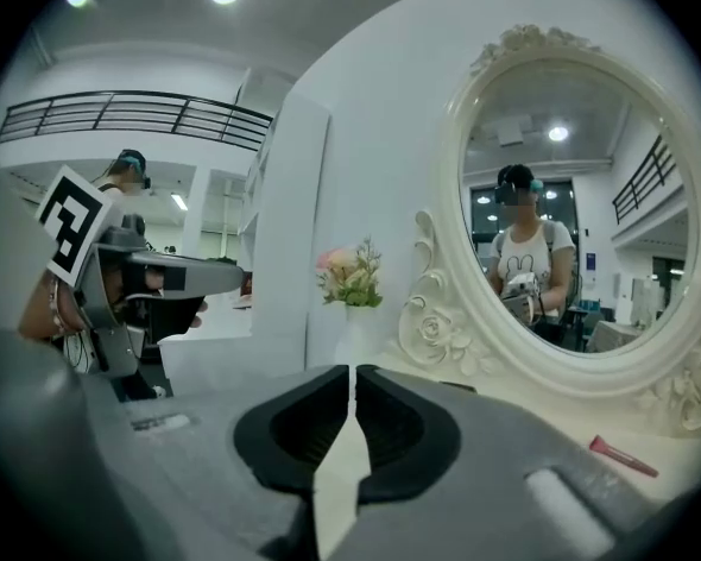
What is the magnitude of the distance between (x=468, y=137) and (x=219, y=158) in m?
3.228

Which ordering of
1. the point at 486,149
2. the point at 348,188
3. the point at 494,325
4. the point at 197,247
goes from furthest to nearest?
the point at 197,247
the point at 348,188
the point at 486,149
the point at 494,325

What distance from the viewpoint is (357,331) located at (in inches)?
15.99

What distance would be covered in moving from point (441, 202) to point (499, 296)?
196 mm

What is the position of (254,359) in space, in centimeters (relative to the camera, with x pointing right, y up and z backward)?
(-39.6, -33.0, -66.4)

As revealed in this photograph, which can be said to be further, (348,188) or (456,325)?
(348,188)

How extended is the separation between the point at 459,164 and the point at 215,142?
11.210 feet

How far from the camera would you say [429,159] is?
35.7cm

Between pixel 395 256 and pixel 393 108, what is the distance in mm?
494

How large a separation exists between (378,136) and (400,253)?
41.7 centimetres

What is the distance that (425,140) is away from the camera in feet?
1.178

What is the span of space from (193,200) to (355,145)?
2683 millimetres

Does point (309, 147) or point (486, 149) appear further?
point (309, 147)

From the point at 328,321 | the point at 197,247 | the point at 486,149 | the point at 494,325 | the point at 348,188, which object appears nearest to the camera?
the point at 494,325

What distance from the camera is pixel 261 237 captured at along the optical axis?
2.132 ft

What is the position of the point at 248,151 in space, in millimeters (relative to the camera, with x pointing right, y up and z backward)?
(-1635, 2049, -2255)

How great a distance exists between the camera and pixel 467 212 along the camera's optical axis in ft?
0.934

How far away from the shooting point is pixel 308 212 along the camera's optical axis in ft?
2.479

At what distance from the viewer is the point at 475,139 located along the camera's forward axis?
268 millimetres

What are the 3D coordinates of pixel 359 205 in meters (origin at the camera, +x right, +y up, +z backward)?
(0.029, 0.245, -0.552)

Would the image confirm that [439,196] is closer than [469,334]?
No

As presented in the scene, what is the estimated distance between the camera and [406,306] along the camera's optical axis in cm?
36.2

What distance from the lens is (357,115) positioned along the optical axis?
58.0 cm
